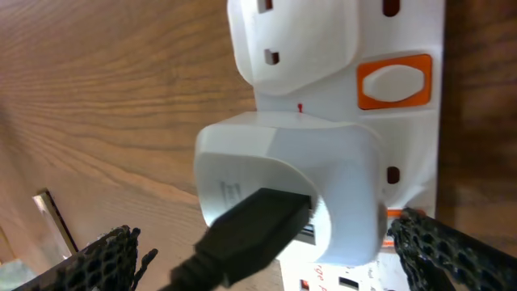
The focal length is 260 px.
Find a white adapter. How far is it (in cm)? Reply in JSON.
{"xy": [338, 57], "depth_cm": 8.7}
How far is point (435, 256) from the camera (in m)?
0.070
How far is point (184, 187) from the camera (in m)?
0.208
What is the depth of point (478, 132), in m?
0.094
